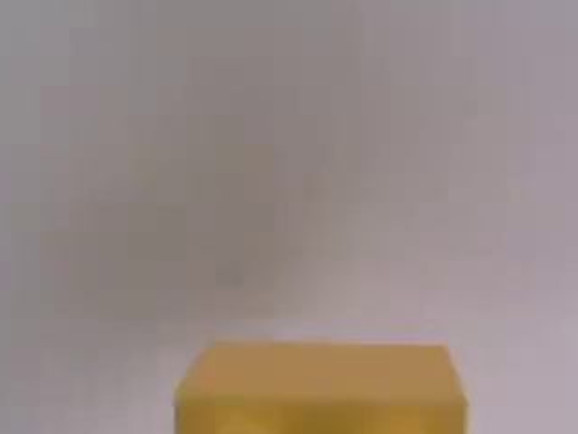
The surface at (79, 82) appears at a camera distance of 5.6 inches.
The range from the camera to the surface at (383, 427) is 3.0 inches.
The surface at (37, 334) appears at a camera distance of 6.0 inches.
From where the picture was taken, the surface at (272, 261) is about 6.1 inches away.
The surface at (75, 154) appears at a camera distance of 5.7 inches.
In camera coordinates, the surface at (327, 336) has a depth of 6.4 inches.
